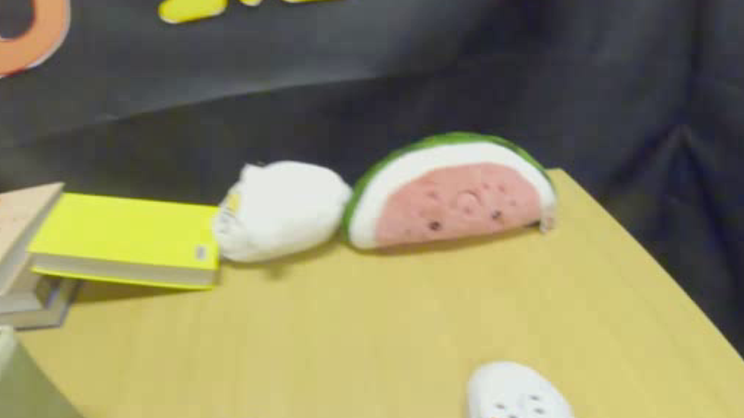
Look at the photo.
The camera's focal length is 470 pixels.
Question: hey, quick one: which side does the yellow book at pixel (x=127, y=241) need to scoot toward to be centred horizontally in the picture?
Answer: right

Question: Seen from the wrist camera, is moving the white plush at pixel (x=281, y=208) toward the yellow book at pixel (x=127, y=241) a move to the right or to the left?
Answer: left

Question: Which way across the photo must the watermelon-slice plush at pixel (x=449, y=193) be dragged so that it reaches the white plush at pixel (x=281, y=208)? Answer right or left.
Answer: left

Question: In this gripper camera view, is the white plush at pixel (x=281, y=208) too wide to fit between fingers that open to 36 centimetres? Write 1 for yes and 0 for no.
Answer: 0

